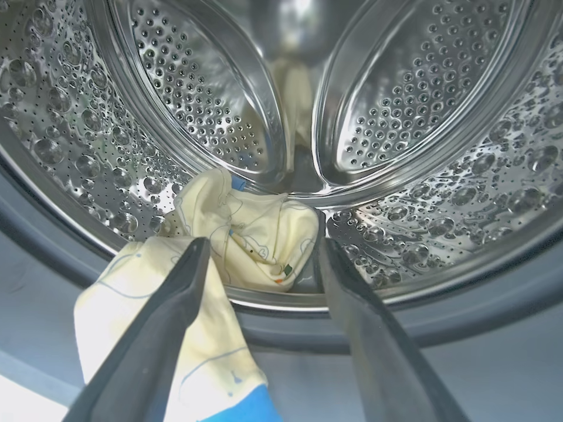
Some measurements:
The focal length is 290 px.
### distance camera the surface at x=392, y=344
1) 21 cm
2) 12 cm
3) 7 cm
3) 7 cm

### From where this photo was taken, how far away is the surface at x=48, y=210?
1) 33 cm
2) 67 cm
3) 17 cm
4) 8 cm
3) 17 cm

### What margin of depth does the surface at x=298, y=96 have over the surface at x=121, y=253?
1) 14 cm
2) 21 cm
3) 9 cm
2) 21 cm

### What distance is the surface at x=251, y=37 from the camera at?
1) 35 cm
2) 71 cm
1) 35 cm

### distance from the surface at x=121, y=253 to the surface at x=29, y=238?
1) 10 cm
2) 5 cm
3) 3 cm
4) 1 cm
2) 5 cm

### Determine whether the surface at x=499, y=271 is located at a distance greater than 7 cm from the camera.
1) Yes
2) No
1) Yes

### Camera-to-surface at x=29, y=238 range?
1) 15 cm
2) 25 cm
1) 15 cm

